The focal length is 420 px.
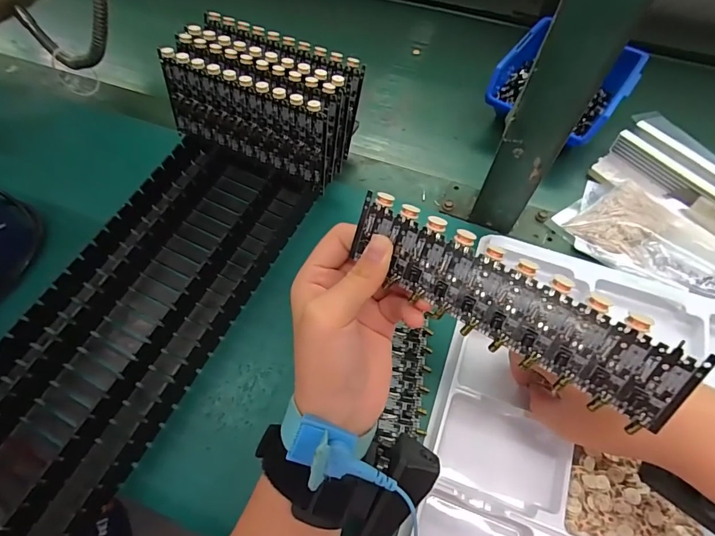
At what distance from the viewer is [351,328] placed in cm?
21.2

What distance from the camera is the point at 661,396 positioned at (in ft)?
0.550

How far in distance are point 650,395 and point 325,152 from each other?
0.898 feet

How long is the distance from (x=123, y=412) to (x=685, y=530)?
40.0cm

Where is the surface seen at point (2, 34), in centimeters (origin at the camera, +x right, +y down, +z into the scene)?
(-46.0, -30.2, 53.7)

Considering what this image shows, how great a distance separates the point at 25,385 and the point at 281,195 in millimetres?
252

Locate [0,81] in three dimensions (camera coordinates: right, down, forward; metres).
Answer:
(-0.400, -0.209, 0.465)

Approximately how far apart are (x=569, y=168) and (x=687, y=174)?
0.336 ft

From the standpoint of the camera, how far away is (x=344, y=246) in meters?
0.238

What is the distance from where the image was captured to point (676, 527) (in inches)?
10.65

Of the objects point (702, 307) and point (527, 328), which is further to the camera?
point (702, 307)

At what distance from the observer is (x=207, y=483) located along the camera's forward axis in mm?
298

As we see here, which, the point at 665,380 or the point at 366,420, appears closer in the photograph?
the point at 665,380

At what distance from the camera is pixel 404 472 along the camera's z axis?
0.776 feet

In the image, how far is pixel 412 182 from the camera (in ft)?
1.375

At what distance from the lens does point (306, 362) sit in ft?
0.692

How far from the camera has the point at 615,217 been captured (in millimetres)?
387

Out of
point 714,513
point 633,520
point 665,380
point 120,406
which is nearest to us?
point 665,380

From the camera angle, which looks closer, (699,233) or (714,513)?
(714,513)

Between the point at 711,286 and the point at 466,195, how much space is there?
219 mm

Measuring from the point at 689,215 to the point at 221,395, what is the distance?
17.73 inches

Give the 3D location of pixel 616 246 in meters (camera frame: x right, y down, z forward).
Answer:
(0.232, -0.019, 0.373)

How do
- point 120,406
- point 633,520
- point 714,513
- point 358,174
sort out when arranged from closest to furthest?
point 714,513
point 633,520
point 120,406
point 358,174
